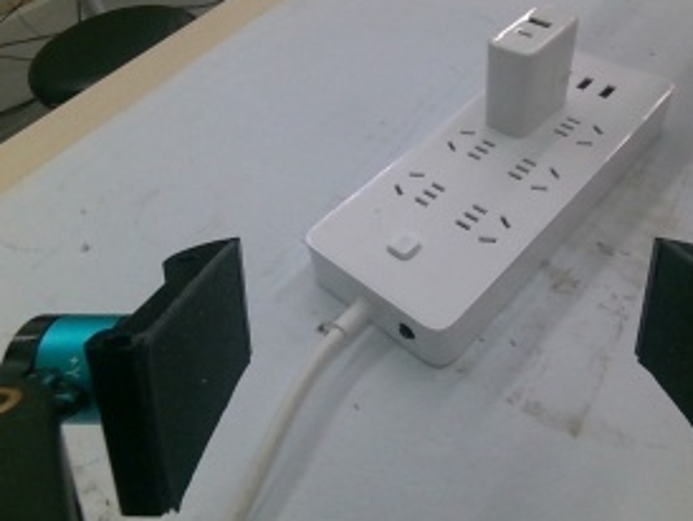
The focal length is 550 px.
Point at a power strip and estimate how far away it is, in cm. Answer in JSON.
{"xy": [433, 244], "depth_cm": 24.9}
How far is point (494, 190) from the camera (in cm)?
26.8
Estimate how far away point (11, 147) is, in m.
0.406
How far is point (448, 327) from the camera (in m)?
0.222
